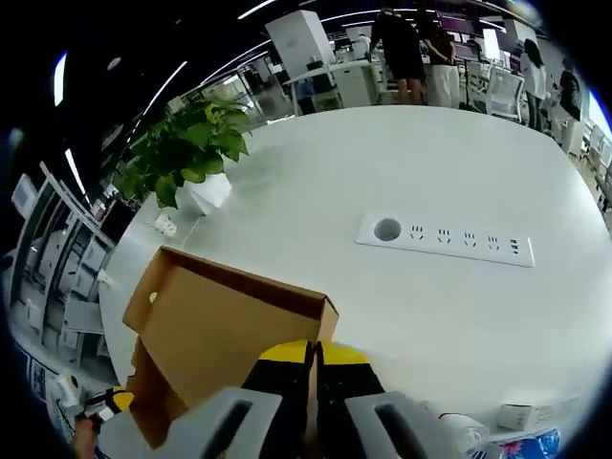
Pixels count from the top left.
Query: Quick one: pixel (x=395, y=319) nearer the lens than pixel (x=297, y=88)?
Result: Yes.
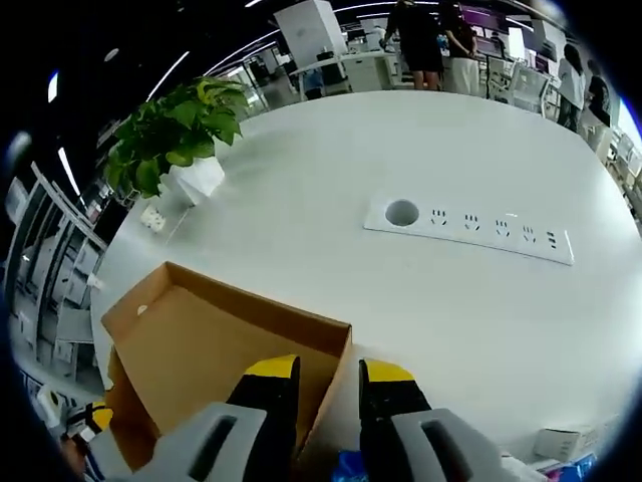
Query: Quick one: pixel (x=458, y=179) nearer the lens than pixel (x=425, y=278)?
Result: No.
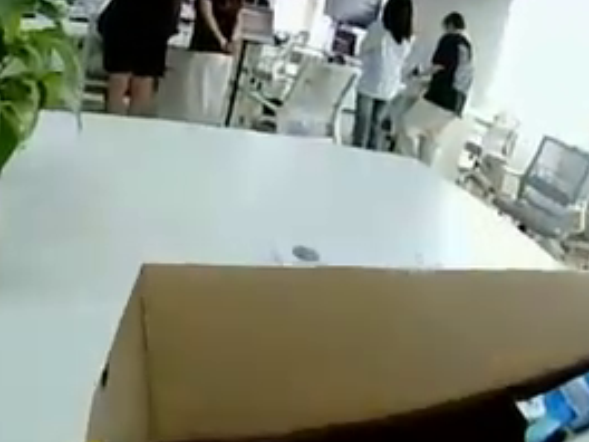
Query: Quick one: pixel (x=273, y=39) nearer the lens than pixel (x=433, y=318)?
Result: No.
